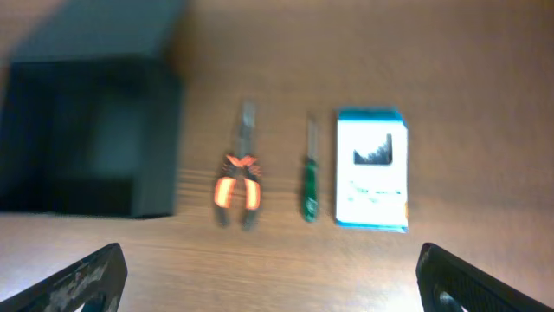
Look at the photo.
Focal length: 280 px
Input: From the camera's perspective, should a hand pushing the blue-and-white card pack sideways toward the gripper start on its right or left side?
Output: right
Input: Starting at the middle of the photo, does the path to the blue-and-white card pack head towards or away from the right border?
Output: towards
